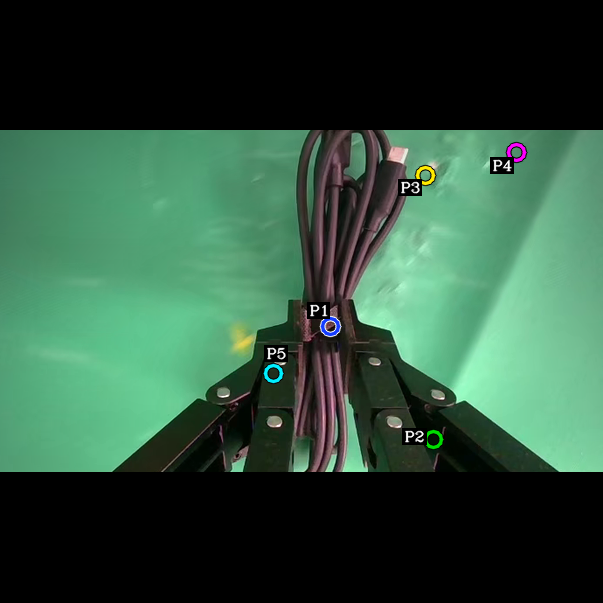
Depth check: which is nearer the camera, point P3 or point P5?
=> point P5
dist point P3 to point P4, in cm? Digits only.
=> 5.4
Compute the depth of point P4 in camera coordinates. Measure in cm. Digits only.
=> 21.7
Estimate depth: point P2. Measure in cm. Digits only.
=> 10.3
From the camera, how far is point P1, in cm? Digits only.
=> 15.8
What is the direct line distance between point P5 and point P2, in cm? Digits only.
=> 4.9
